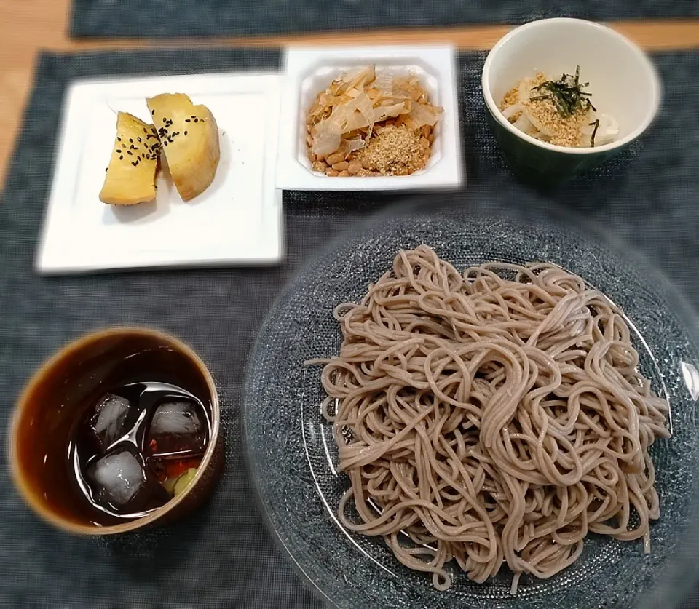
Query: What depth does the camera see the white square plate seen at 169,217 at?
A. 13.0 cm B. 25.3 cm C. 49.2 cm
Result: C.
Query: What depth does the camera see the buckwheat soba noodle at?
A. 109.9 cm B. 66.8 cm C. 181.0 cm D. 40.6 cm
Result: D.
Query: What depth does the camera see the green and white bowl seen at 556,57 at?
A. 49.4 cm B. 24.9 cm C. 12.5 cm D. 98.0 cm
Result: A.
